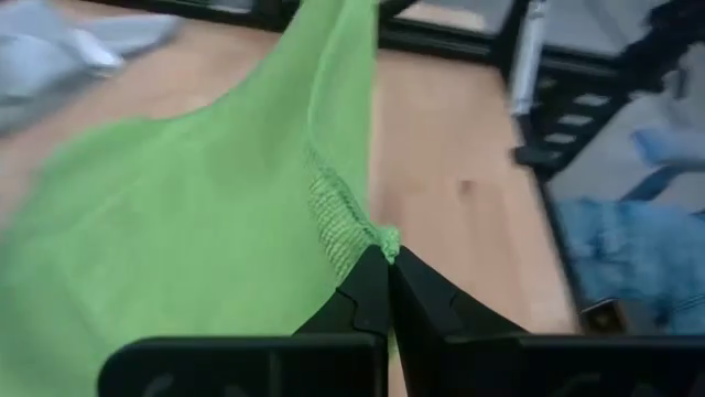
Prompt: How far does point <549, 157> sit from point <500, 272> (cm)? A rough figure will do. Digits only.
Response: 19

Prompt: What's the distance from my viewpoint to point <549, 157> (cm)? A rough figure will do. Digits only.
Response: 44

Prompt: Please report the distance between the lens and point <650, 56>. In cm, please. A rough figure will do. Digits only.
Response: 58

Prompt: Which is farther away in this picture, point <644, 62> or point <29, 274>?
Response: point <644, 62>

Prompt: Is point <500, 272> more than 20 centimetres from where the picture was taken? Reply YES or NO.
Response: YES.

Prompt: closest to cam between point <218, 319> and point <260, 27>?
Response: point <218, 319>

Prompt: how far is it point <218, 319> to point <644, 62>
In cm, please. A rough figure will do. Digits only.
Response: 73

